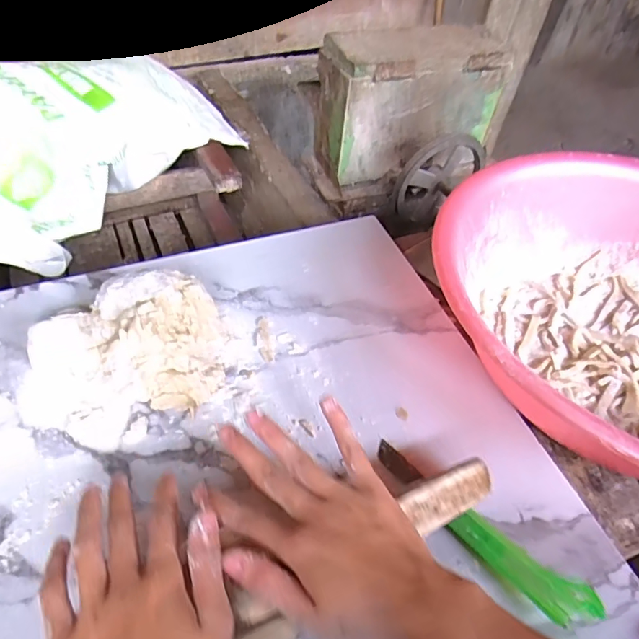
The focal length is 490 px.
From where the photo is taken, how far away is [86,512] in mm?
334

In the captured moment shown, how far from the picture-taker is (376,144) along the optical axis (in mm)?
952

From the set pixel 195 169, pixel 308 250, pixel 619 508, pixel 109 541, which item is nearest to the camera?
pixel 109 541

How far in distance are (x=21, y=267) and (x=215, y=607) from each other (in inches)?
27.58

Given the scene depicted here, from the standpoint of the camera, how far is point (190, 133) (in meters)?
0.990

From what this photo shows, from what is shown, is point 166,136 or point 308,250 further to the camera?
point 166,136

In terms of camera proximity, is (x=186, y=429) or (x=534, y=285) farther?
(x=534, y=285)

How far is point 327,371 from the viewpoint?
0.480 m

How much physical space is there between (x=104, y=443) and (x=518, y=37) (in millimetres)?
1824

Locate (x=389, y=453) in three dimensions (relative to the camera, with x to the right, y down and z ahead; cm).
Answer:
(6.0, 11.5, 42.4)

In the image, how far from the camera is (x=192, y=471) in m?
0.407

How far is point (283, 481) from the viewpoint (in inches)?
13.46

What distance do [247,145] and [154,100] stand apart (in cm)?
22.8

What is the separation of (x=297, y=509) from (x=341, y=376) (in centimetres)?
16.8

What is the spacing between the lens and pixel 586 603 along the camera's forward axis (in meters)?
0.342

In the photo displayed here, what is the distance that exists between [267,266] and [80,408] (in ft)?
0.804

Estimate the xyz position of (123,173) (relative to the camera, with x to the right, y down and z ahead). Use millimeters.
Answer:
(-372, -278, 941)

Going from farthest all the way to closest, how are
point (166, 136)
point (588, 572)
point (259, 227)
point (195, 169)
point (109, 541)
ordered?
point (259, 227) → point (195, 169) → point (166, 136) → point (588, 572) → point (109, 541)

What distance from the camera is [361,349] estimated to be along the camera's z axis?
1.650 ft

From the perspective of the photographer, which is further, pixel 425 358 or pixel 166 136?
pixel 166 136

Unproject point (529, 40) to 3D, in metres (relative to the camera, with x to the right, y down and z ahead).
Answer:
(0.710, -0.941, 1.670)

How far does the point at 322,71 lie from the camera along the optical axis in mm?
910

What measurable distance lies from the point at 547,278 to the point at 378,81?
468 millimetres
